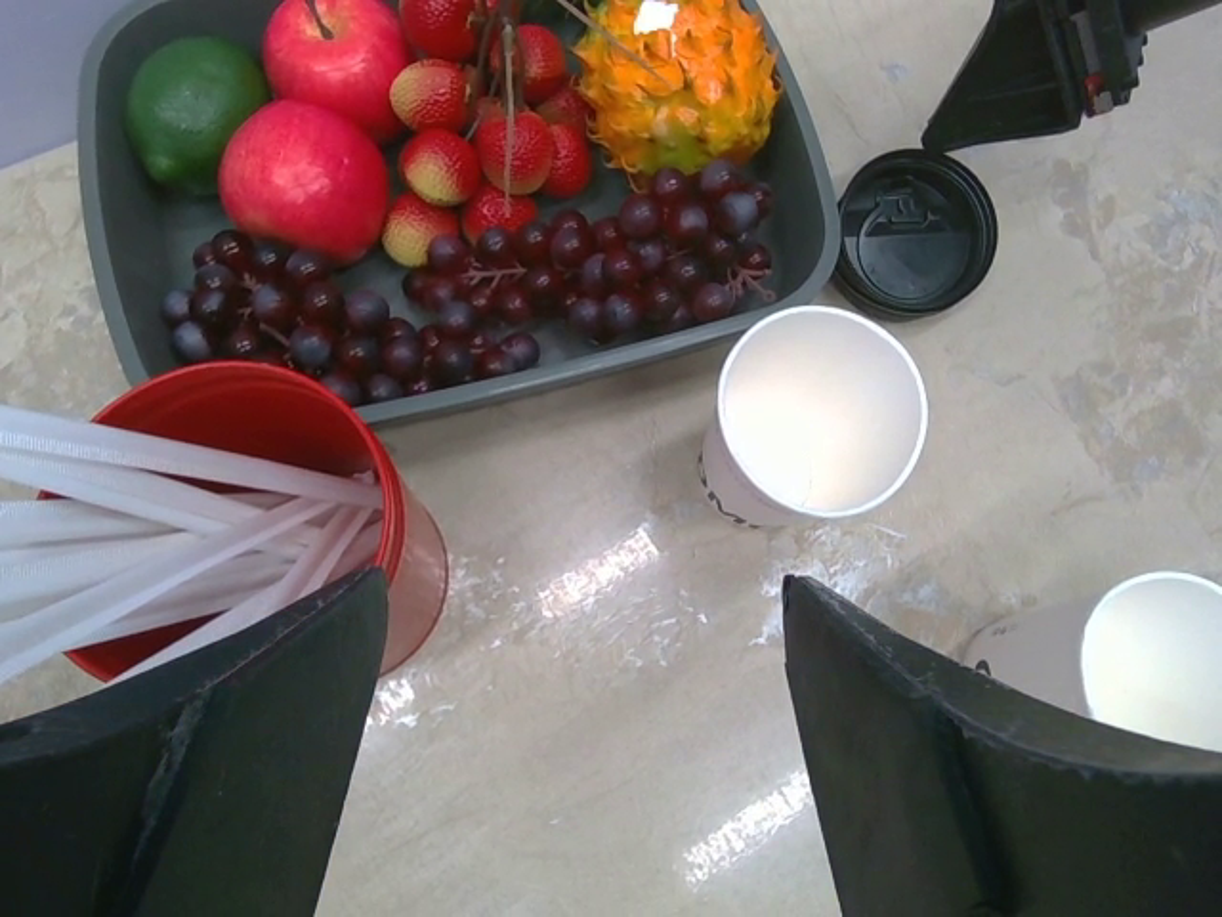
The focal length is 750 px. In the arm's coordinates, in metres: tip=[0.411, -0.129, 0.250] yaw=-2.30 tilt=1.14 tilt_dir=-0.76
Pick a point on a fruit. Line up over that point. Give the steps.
Fruit: pixel (306, 184)
Going straight down, the gripper lands at: (573, 649)
Gap right in the image ≈ -0.128 m
Gap up in the image ≈ 0.205 m
Image right, in the arm's axes = (cos(yaw), sin(yaw)) = (cos(-2.30), sin(-2.30)) = (-0.666, -0.746)
Image up, in the arm's axes = (-sin(yaw), cos(yaw)) = (0.746, -0.666)
Move = gap right × image right + gap up × image up = -0.128 × (-0.666, -0.746) + 0.205 × (0.746, -0.666) = (0.238, -0.041) m
New position = tip + move = (0.411, -0.129) + (0.238, -0.041) = (0.649, -0.170) m
Distance to move = √(0.238² + (-0.041)²) = 0.242 m
Lined up already (within 0.02 m)? 0.242 ≥ 0.02, so no
